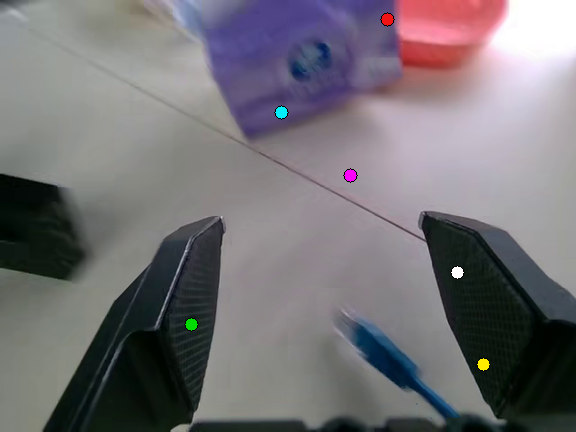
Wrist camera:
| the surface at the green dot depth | 7.0 centimeters. |
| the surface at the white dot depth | 8.3 centimeters. |
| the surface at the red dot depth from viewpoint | 23.0 centimeters. |
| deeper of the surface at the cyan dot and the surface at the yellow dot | The surface at the cyan dot. |
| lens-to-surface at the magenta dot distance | 21.9 centimeters. |
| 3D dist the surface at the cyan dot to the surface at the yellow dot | 20.9 centimeters. |
